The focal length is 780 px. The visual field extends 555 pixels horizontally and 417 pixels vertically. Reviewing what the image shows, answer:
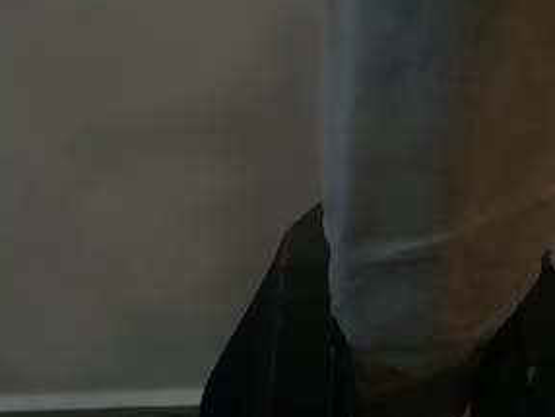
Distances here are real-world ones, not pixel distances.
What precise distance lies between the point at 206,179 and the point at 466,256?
330mm

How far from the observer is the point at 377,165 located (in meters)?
0.060

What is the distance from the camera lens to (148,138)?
0.367 meters

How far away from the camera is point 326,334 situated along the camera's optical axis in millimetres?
70

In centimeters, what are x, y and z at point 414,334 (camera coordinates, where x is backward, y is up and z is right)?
(-7.1, -1.1, 1.2)

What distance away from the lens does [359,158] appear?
0.197 ft

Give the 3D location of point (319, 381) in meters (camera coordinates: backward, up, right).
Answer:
(-0.066, -0.014, 0.004)

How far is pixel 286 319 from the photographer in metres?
0.072

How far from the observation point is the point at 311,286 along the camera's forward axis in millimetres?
75

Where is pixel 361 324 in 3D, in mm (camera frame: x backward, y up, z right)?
(-72, -10, 8)

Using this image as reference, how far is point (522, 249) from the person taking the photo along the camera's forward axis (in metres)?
0.066

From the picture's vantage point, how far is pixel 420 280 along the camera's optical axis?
6.6 cm

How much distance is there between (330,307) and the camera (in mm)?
73
